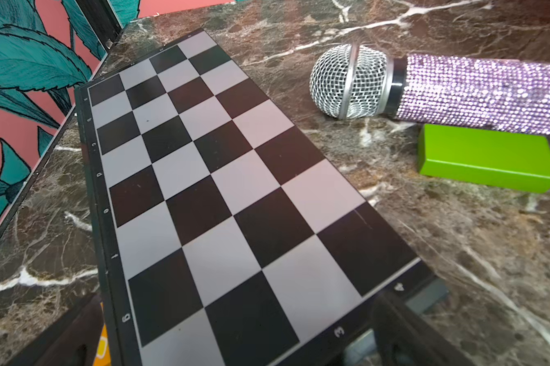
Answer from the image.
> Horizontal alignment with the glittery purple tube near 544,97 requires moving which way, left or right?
right
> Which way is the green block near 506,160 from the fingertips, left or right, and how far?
right by 151mm
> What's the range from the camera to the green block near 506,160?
154mm
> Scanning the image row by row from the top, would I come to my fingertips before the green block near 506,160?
no
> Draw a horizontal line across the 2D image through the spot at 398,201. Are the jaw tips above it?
no
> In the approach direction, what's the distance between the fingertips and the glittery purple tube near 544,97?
85mm
